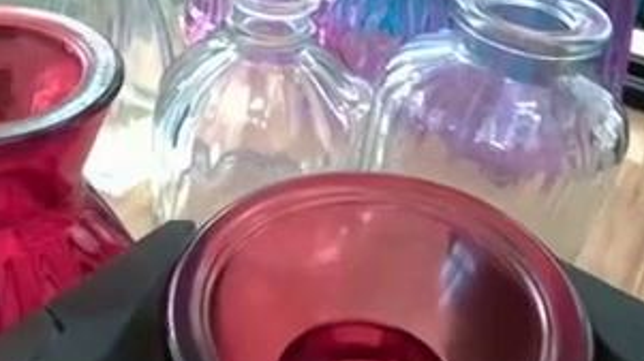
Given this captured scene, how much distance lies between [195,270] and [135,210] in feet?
0.490

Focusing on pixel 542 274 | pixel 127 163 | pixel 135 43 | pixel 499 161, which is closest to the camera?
pixel 542 274

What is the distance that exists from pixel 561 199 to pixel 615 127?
2.1 cm

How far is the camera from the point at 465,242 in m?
0.093

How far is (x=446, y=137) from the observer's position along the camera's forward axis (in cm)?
16.2

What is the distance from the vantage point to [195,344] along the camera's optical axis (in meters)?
0.075

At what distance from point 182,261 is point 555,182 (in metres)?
0.103

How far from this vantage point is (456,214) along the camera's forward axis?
9.4 cm

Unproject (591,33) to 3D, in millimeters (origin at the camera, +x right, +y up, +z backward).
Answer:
(60, 33, -157)

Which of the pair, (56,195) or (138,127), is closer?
(56,195)

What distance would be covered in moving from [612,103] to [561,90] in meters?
0.016

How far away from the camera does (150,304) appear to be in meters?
0.077

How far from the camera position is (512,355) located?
86 millimetres

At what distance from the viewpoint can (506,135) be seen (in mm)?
159

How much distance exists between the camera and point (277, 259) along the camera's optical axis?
9.4cm

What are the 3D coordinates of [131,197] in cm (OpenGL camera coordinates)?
(-6.4, -0.6, -23.0)

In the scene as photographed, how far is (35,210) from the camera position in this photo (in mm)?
87

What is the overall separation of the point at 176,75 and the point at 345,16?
3.89 inches

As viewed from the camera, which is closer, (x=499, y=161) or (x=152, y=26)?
(x=499, y=161)

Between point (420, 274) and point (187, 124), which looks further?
point (187, 124)

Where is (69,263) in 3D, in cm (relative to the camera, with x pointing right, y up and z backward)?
(-3.5, -1.1, -9.4)

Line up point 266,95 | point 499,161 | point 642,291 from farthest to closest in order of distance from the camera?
point 642,291 > point 266,95 > point 499,161

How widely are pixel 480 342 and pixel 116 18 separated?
164 millimetres
